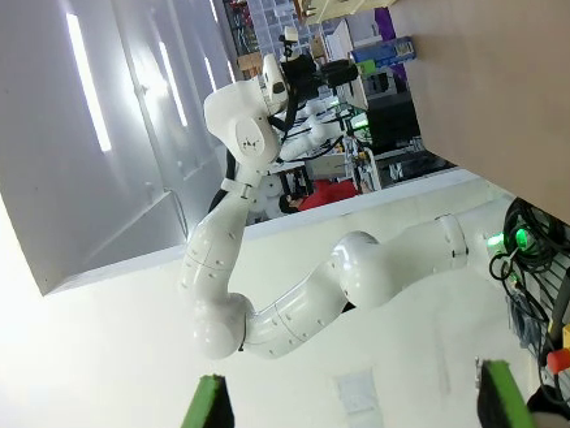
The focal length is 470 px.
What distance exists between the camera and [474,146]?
0.716m

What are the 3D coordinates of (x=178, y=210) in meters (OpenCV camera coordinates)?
(-0.942, -0.037, 4.091)

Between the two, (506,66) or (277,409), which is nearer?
(506,66)

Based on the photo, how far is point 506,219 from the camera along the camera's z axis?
81.3 centimetres

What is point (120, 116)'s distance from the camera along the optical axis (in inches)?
131.83

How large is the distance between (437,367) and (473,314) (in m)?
0.295

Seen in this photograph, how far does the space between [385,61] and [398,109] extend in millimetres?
1883

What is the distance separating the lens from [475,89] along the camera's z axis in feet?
2.112

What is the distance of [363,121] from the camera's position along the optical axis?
8.727ft

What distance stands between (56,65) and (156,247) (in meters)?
1.548

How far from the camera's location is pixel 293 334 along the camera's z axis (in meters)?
0.924

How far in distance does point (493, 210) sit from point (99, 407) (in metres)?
2.095

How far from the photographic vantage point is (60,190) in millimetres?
2422

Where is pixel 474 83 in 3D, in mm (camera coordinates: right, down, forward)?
(278, -196, 639)

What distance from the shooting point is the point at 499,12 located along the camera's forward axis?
484mm

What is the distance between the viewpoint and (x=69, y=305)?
198.8 centimetres

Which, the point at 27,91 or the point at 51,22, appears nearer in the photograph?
the point at 27,91

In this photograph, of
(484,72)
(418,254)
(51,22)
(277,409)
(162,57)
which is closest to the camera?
(484,72)

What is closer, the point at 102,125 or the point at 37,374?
the point at 37,374

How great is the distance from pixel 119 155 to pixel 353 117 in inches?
65.55

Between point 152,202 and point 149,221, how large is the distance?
0.224 m

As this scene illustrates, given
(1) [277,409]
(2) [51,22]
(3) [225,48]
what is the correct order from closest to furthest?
(1) [277,409] → (2) [51,22] → (3) [225,48]

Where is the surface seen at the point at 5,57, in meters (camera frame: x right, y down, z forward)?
(-1.480, -0.823, 2.074)
